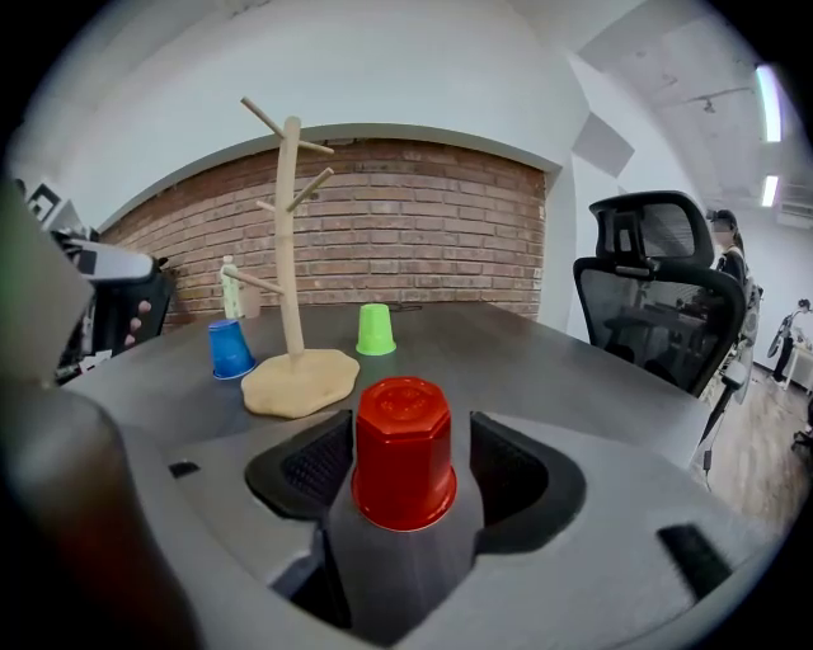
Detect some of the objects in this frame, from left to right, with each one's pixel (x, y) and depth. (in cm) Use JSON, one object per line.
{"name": "wooden mug tree", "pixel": [299, 382], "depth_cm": 21.3}
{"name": "green plastic cup", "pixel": [375, 335], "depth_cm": 32.1}

